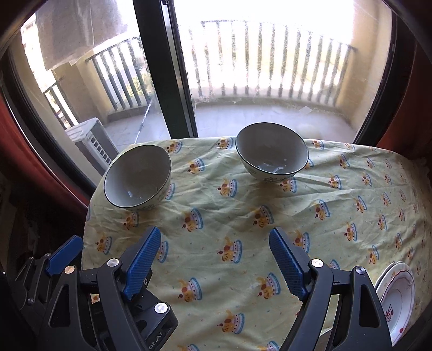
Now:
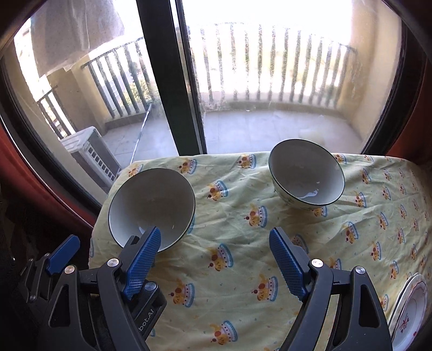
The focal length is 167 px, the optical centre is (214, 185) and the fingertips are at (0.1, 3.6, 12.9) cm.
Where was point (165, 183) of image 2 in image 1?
[150, 157]
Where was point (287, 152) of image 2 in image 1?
[255, 133]
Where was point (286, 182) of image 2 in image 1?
[253, 159]
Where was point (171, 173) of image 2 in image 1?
[155, 148]
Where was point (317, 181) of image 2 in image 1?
[285, 159]
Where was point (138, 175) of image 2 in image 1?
[130, 151]
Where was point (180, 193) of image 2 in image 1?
[161, 164]
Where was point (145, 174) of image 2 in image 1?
[135, 150]
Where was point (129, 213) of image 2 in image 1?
[121, 182]
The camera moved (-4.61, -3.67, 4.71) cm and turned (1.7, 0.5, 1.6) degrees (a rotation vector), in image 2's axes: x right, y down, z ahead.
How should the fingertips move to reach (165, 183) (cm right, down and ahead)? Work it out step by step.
Match in image 1: (150, 157)
Lens distortion: too large to triangulate
Depth by eye ≈ 23.8 cm
Right of the camera ≈ -7.3 cm
Down from the camera ≈ -0.2 cm
Offset = (right, down, depth) - fingertips = (-7.3, -0.2, 23.8) - (0.1, 3.6, 12.9) = (-7.4, -3.8, 10.9) cm
Between the fingers? no
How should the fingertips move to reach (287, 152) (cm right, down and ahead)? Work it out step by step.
Match in image 1: (255, 133)
Lens distortion: too large to triangulate
Depth by eye ≈ 25.2 cm
Right of the camera ≈ 11.9 cm
Down from the camera ≈ -5.4 cm
Offset = (right, down, depth) - fingertips = (11.9, -5.4, 25.2) - (0.1, 3.6, 12.9) = (11.8, -9.0, 12.3) cm
Between the fingers? no
